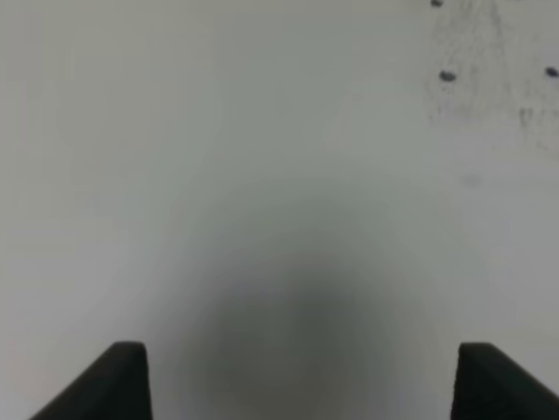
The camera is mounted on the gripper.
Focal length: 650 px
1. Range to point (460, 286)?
12.9 inches
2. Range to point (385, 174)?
13.9 inches
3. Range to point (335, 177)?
13.8 inches
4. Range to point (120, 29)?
15.2 inches
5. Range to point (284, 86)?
14.8 inches
